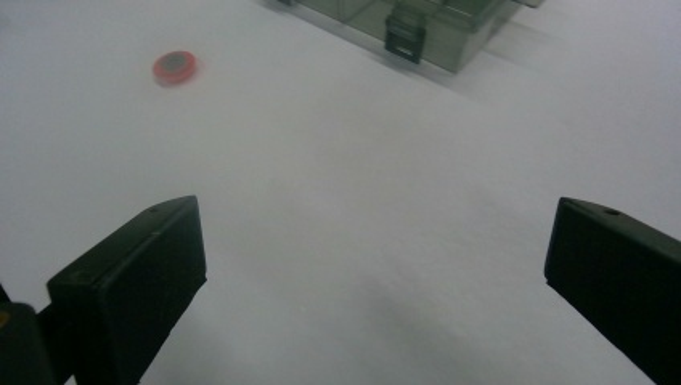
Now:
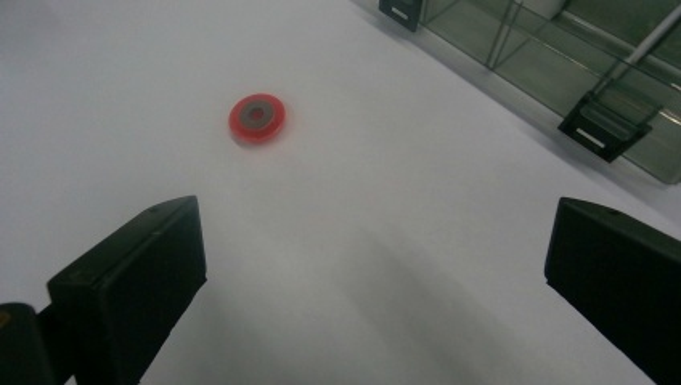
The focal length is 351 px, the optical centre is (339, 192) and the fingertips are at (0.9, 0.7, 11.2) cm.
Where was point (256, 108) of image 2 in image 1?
[175, 59]
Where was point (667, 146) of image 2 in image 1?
[445, 45]
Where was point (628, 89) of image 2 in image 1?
[406, 6]
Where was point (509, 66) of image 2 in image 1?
[358, 20]
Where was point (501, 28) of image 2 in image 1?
out of view
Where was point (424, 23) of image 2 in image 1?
[298, 1]
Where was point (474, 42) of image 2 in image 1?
[328, 7]
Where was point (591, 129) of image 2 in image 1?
[401, 42]
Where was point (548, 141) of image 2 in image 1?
[382, 60]
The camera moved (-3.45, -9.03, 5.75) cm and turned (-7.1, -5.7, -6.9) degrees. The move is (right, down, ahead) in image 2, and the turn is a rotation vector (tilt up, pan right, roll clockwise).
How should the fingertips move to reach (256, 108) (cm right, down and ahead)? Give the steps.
In image 1: (175, 59)
Lens distortion: small
With the camera's turn undone = (175, 59) rotated by (7.1, 5.7, 6.9) degrees = (227, -4)
Parallax in y = -4 − 108 = -112 px
Pixels from centre = -4 − 192 = -196 px
Depth = (focal length × move down − pixels from centre × move ahead) / parallax = (351 × (-9.03) − (-196) × 5.75) / (-112) = (-3169.53 − (-1127)) / (-112) = -2042.53 / (-112) = 18.2 cm
Right of the camera = (x − centre x) × depth / focal length = (256 − 339) × 18.2 / 351 = -4.3 cm
Down from the camera = (y − centre y) × depth / focal length = (108 − 192) × 18.2 / 351 = -4.4 cm
Offset = (right, down, depth) − fingertips = (-4.3, -4.4, 18.2) − (0.9, 0.7, 11.2) = (-5.2, -5.1, 7.0) cm
Would closing now pinch that exact spot? no
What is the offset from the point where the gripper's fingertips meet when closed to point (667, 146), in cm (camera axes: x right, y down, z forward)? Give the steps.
In image 1: (445, 45)
Lens distortion: small
With the camera's turn undone = (445, 45) rotated by (7.1, 5.7, 6.9) degrees = (514, 1)
Parallax in x = 514 − 667 = -153 px
Pixels from centre = 514 − 339 = 175 px
Depth = (focal length × move right − pixels from centre × move ahead) / parallax = (351 × (-3.45) − 175 × 5.75) / (-153) = (-1210.95 − 1006.25) / (-153) = -2217.2 / (-153) = 14.5 cm
Right of the camera ≈ 13.7 cm
Down from the camera ≈ -1.9 cm
Offset = (right, down, depth) − fingertips = (13.7, -1.9, 14.5) − (0.9, 0.7, 11.2) = (12.8, -2.6, 3.3) cm
Would closing now pinch that exact spot? no
